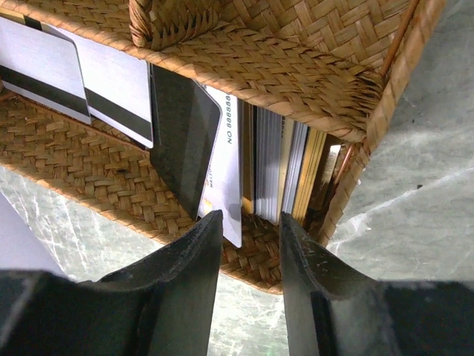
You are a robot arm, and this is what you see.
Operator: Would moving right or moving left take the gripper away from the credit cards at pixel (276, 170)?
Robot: left
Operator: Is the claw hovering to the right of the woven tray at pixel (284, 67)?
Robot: no
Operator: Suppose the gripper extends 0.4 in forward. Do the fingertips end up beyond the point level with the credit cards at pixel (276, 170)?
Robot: no
